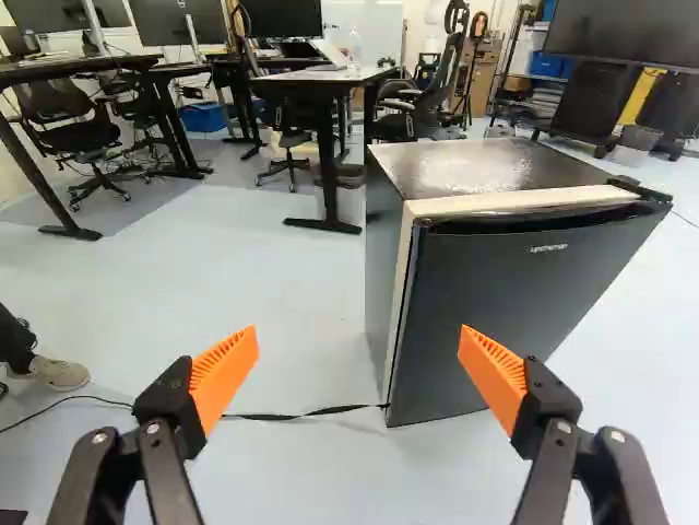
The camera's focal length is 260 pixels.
The scene depth at point column 534, row 474 is 0.1 m.
The extra depth of point column 283, row 166 over point column 511, row 499 is 1.7 m.
The z-distance from the camera to point column 166, row 200 is 2.1 m.
The distance from the camera to point column 501, row 132 is 3.8 m.
The distance between the camera and point column 163, row 290 comes out to 1.3 m.
